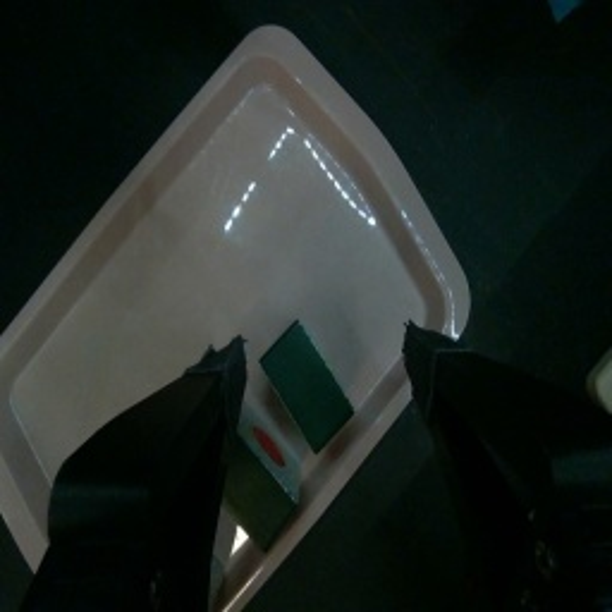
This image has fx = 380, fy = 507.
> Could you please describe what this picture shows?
In a dimly lit scene, two dark gripper fingers reach over a pale, rounded-corner tray holding flat-sided green objects, one with a red oval on a light face.
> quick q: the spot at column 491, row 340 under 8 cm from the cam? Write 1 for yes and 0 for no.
0
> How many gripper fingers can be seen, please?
Two gripper fingers
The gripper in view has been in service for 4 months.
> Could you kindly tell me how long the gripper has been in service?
4 months
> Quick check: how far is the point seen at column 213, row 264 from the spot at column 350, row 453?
About 10.9 cm.
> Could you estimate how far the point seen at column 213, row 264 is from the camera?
About 21.6 cm.
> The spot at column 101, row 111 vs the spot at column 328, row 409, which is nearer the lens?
The spot at column 328, row 409.
